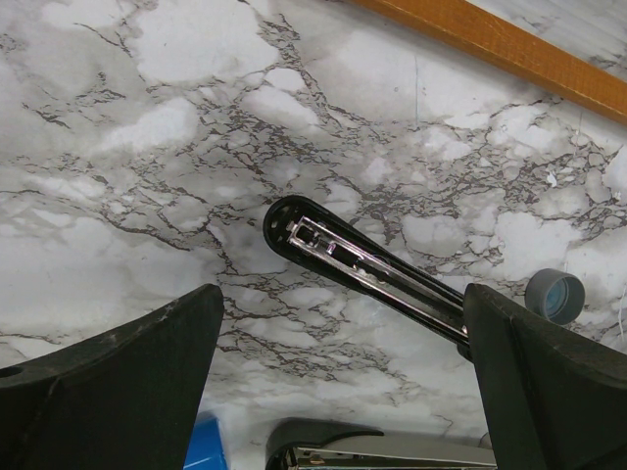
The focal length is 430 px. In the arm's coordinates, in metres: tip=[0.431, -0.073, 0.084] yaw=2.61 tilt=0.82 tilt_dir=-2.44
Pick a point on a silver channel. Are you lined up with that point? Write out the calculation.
Silver channel: pixel (322, 249)
Going straight down, the gripper lands at: (310, 267)
Offset right in the picture ≈ 0.006 m
Offset up in the picture ≈ 0.008 m
Picture right, in the arm's axes = (cos(yaw), sin(yaw)) = (cos(2.61), sin(2.61)) = (-0.862, 0.507)
Picture up, in the arm's axes = (-sin(yaw), cos(yaw)) = (-0.507, -0.862)
Move = offset right · picture right + offset up · picture up = 0.006 · (-0.862, 0.507) + 0.008 · (-0.507, -0.862) = (-0.009, -0.004) m
New position = tip + move = (0.431, -0.073) + (-0.009, -0.004) = (0.422, -0.077) m
Distance to move = √((-0.009)² + (-0.004)²) = 0.010 m
Lined up (within 0.02 m)? 0.010 < 0.02, so yes
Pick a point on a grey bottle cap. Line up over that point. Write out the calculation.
Grey bottle cap: pixel (555, 293)
Going straight down, the gripper lands at: (310, 267)
Offset right in the picture ≈ 0.148 m
Offset up in the picture ≈ -0.024 m
Picture right, in the arm's axes = (cos(yaw), sin(yaw)) = (cos(2.61), sin(2.61)) = (-0.862, 0.507)
Picture up, in the arm's axes = (-sin(yaw), cos(yaw)) = (-0.507, -0.862)
Move = offset right · picture right + offset up · picture up = 0.148 · (-0.862, 0.507) + (-0.024) · (-0.507, -0.862) = (-0.115, 0.096) m
New position = tip + move = (0.431, -0.073) + (-0.115, 0.096) = (0.316, 0.023) m
Distance to move = √((-0.115)² + 0.096²) = 0.150 m
Already lined up (within 0.02 m)? 0.150 ≥ 0.02, so no
